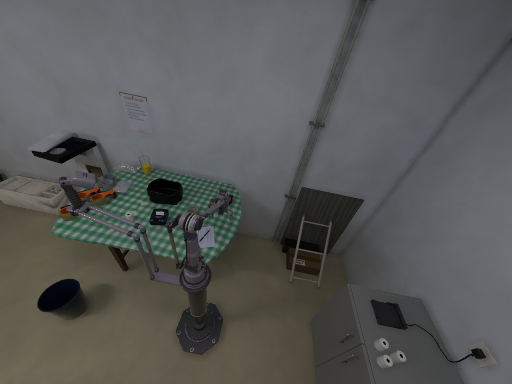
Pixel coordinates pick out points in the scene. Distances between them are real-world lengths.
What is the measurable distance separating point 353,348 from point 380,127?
57.81 inches

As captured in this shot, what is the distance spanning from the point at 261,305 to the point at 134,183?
164.3cm

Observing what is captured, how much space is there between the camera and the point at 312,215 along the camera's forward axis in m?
2.04

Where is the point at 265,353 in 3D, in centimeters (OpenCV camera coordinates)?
(7.7, 131.5, 154.7)

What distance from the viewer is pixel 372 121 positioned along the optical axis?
4.639 feet

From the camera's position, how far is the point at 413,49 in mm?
1139

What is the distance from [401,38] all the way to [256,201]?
5.309 ft

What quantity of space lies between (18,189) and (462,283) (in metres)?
4.00

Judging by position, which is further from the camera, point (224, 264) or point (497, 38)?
point (224, 264)

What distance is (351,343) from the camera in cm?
109.5

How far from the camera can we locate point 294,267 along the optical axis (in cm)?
201.8

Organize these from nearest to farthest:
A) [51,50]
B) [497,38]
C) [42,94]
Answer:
[497,38] < [51,50] < [42,94]

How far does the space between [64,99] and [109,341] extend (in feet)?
6.59

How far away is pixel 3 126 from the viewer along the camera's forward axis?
1.88m

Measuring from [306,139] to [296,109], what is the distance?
0.841ft

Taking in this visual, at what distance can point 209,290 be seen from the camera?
184.6cm

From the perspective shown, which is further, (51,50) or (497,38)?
(51,50)

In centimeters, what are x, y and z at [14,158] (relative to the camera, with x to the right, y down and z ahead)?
(-270.7, -37.5, 212.9)

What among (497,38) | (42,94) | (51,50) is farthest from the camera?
(42,94)

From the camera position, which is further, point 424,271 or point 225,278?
point 225,278

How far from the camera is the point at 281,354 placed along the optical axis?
155.8 centimetres

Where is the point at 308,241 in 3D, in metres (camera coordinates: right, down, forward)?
(0.634, 0.598, 2.293)

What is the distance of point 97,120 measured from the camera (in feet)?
5.59
